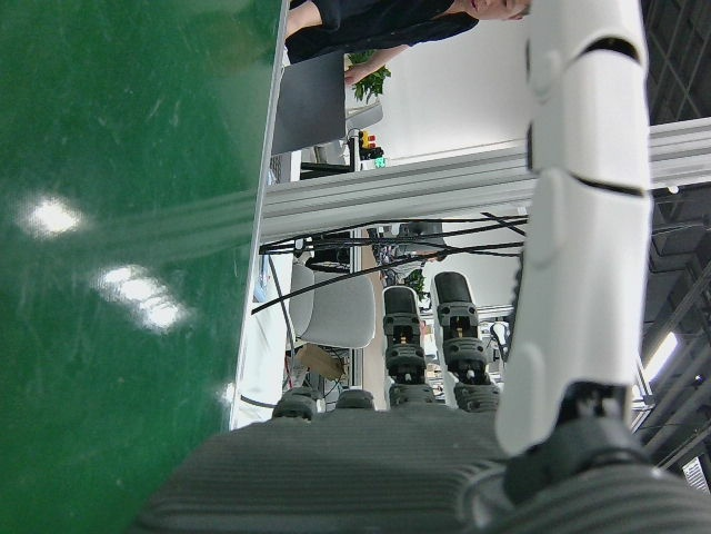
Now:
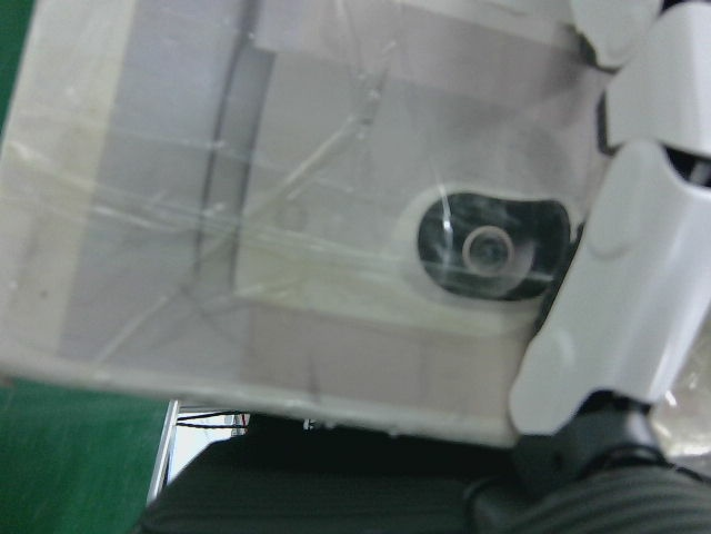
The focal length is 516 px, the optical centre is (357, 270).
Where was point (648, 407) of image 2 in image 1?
on the gripper
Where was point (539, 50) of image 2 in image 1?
out of view
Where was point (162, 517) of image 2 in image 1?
on the gripper
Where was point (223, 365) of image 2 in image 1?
out of view
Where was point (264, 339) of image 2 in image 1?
out of view
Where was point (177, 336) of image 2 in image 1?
out of view
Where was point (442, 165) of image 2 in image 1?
out of view
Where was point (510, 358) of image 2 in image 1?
out of view
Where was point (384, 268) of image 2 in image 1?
out of view
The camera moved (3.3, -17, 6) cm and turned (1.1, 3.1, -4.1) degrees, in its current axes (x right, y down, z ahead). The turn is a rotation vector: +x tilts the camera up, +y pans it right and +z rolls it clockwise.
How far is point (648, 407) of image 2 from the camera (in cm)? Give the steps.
Same point in image 1: it moves with the camera, so can't triangulate
Depth: about 8.8 cm
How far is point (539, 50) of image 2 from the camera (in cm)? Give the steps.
Same point in image 1: out of view, so can't triangulate
Depth: about 12.2 cm
